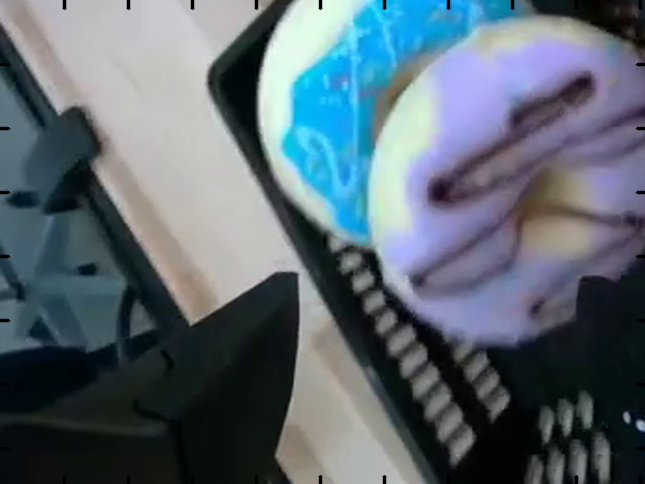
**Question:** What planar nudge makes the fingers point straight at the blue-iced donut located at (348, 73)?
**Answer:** 1.9 centimetres left, 3.3 centimetres up

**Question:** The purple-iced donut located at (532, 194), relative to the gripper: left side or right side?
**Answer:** Right

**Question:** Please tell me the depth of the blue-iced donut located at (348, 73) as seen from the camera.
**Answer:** ~14.2 centimetres

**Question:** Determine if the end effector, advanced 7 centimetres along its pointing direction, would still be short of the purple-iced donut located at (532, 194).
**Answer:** No

